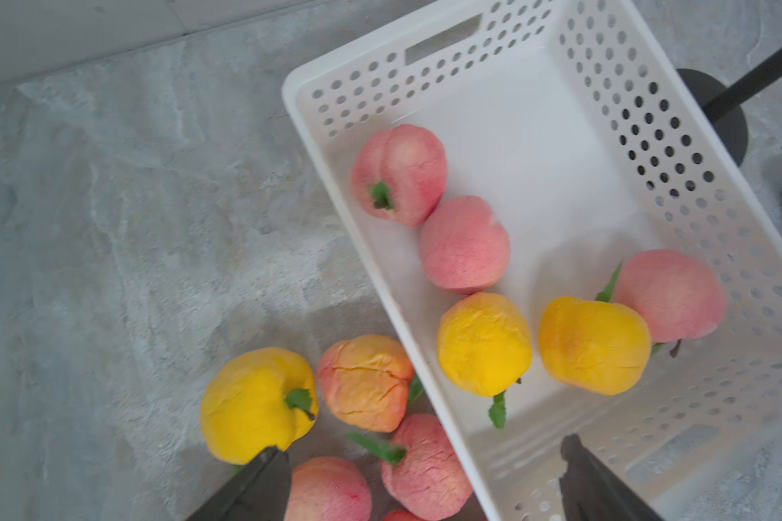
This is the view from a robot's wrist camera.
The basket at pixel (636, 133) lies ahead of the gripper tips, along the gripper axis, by 9.1 in.
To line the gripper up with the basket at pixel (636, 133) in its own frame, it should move 6.7 in to the right and 2.0 in up.
